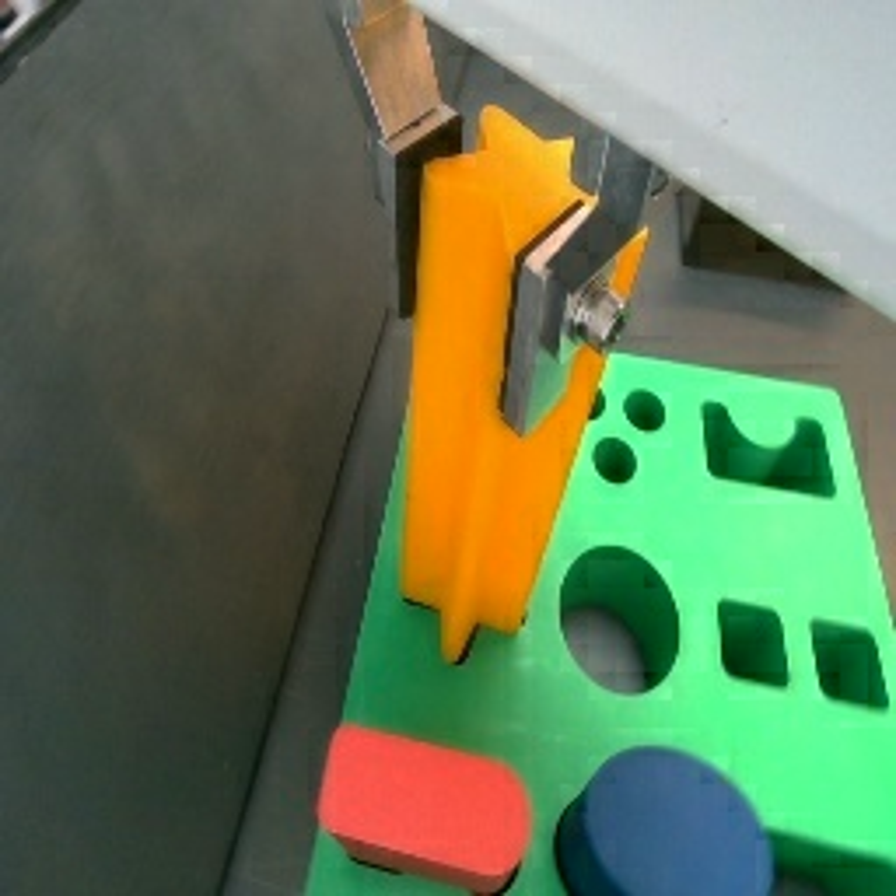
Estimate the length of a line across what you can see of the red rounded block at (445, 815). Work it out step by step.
Physical size ≈ 6.2 cm
Edges: (324, 784), (527, 837)
Size in pixels = √((527 - 324)² + (837 - 784)²) = 210 px
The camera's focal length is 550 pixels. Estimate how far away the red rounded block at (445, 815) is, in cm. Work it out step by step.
Distance from the camera = focal length · physical size / size in pixels = 550 · 6.2 / 210 = 16.2 cm
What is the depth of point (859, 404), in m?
0.352
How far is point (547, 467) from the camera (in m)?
0.164
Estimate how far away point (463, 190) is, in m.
0.120
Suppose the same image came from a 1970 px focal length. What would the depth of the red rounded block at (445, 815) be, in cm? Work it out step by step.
Distance from the camera = focal length · physical size / size in pixels = 1970 · 6.2 / 210 = 58.2 cm
